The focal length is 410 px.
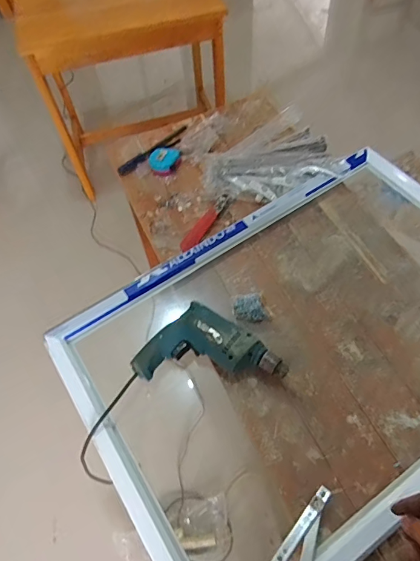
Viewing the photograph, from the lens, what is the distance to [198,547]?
112.3cm

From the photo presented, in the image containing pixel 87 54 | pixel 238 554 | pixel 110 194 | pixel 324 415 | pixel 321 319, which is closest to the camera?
pixel 324 415

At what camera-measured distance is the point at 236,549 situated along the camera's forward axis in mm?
1135

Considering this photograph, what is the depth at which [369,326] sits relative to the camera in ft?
2.523

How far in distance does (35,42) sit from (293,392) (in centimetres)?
132.7

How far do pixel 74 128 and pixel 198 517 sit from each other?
163.6 centimetres

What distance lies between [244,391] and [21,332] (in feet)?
5.249

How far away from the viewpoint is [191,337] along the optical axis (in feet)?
2.330

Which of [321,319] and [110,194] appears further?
[110,194]

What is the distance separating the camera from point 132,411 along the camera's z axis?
133.0 centimetres

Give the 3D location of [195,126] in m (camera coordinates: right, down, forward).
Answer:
(-0.037, -0.404, 1.071)

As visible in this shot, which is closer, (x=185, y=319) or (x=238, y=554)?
(x=185, y=319)

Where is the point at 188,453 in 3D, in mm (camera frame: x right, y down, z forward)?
(-68, 546, 1289)

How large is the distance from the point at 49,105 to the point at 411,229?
143.6 centimetres

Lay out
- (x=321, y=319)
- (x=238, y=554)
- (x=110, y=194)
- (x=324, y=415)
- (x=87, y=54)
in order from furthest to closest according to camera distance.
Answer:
(x=110, y=194)
(x=87, y=54)
(x=238, y=554)
(x=321, y=319)
(x=324, y=415)

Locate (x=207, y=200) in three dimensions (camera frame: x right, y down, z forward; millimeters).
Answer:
(-6, -183, 940)

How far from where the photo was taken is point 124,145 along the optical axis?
3.446 ft

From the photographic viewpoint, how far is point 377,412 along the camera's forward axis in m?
0.695

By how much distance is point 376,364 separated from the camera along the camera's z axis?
736 mm

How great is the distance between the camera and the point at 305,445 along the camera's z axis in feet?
2.219

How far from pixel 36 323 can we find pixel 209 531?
1.293 m

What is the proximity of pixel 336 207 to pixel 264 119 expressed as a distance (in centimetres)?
32.3

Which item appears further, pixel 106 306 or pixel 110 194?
pixel 110 194
